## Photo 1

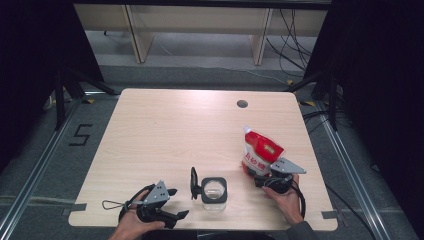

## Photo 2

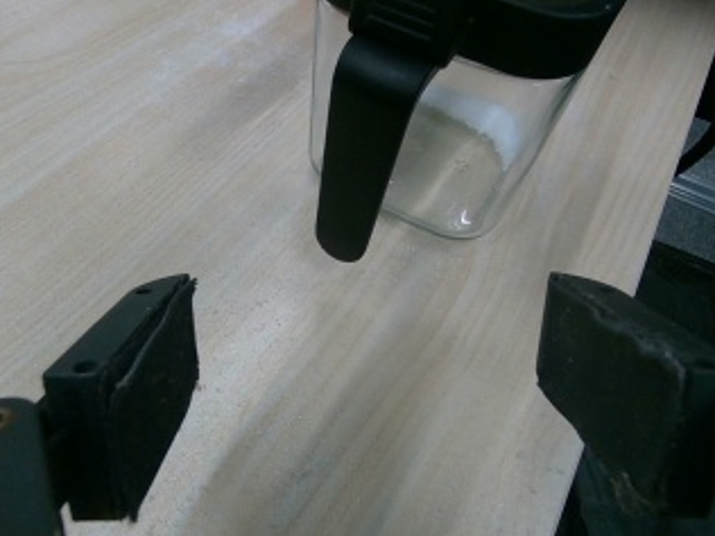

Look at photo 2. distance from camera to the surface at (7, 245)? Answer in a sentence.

I'd say 150 millimetres.

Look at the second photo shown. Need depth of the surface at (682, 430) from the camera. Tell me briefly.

About 66 millimetres from the camera.

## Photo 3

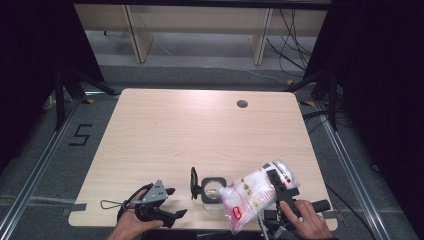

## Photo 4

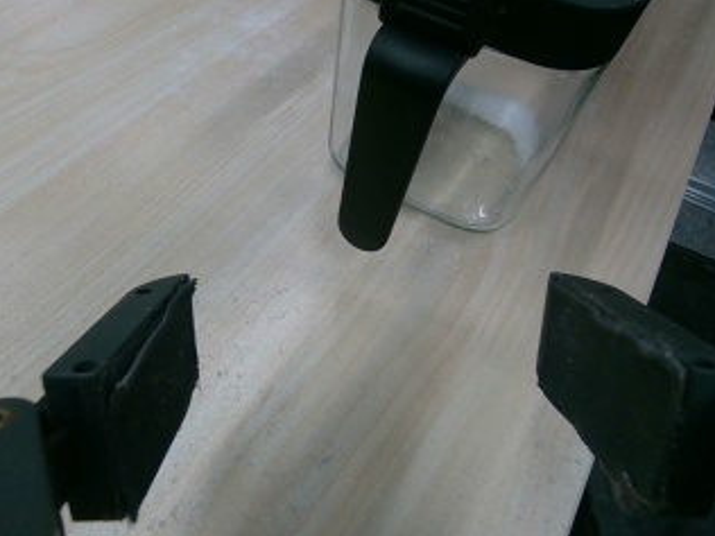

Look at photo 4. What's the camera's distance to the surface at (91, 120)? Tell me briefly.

Maybe 182 millimetres.

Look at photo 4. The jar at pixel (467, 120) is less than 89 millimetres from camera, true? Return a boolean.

false

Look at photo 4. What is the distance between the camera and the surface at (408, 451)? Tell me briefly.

Looks like 132 millimetres.

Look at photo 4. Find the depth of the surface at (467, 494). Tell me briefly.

128 millimetres, roughly.

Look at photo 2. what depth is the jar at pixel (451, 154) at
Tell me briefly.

144 millimetres from the camera.

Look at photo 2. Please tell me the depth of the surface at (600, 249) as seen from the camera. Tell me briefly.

180 millimetres from the camera.

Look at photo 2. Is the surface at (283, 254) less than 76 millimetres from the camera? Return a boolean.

false

